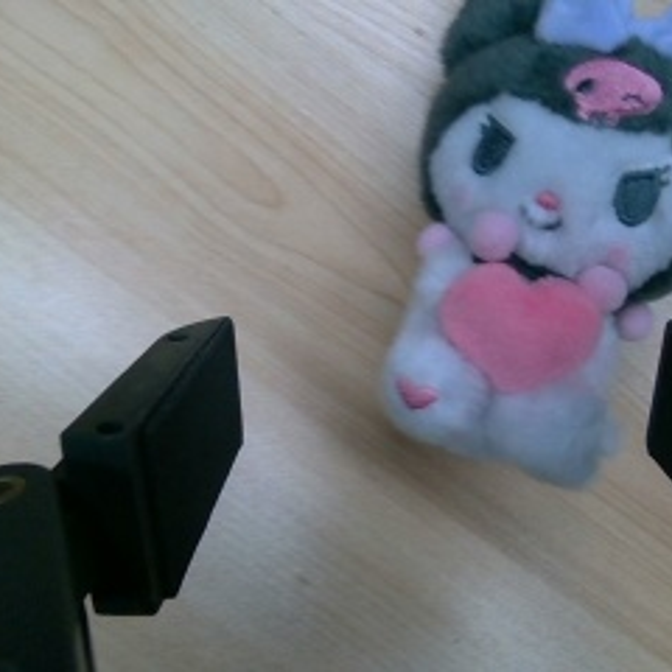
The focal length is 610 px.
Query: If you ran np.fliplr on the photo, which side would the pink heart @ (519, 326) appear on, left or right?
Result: Left
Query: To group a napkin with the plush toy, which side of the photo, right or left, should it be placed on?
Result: Right
